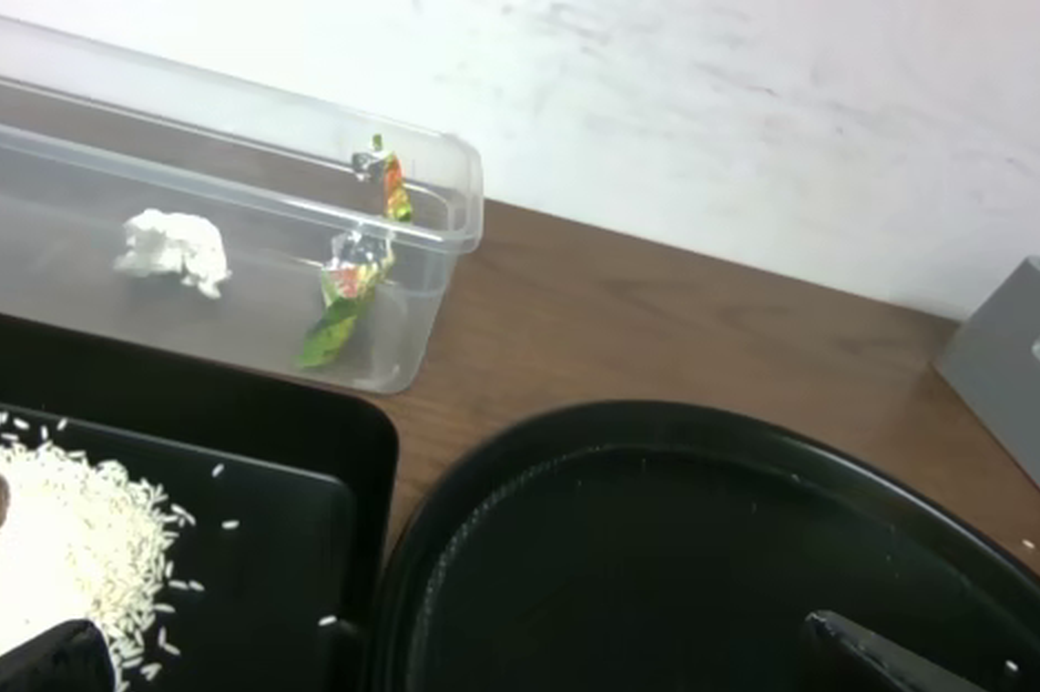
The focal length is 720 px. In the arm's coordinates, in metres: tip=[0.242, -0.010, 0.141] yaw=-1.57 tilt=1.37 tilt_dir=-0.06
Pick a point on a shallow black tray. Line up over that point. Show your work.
Shallow black tray: at (626, 551)
Going straight down, the gripper lands: below the image
Gap right in the image ~ 0.125 m
Gap up in the image ~ 0.161 m
Image right, in the arm's axes = (cos(yaw), sin(yaw)) = (cos(-1.57), sin(-1.57)) = (0.001, -1.000)
Image up, in the arm's axes = (-sin(yaw), cos(yaw)) = (1.000, 0.001)
Move = gap right * image right + gap up * image up = 0.125 * (0.001, -1.000) + 0.161 * (1.000, 0.001) = (0.161, -0.125) m
Target = tip + move = (0.242, -0.010) + (0.161, -0.125) = (0.403, -0.135) m
Length of the move = sqrt(0.161**2 + (-0.125)**2) = 0.204 m
Already lined up (within 0.02 m)? 0.204 >= 0.02, so no
